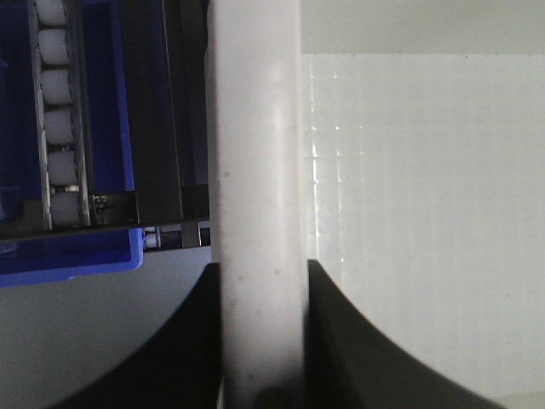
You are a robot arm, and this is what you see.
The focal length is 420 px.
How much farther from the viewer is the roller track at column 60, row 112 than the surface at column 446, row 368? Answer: approx. 2.6 in
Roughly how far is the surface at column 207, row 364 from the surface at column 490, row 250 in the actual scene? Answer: approx. 11.7 in
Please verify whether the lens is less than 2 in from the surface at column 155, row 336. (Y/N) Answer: N
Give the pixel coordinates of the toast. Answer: I can't tell, because I don't see any toast.
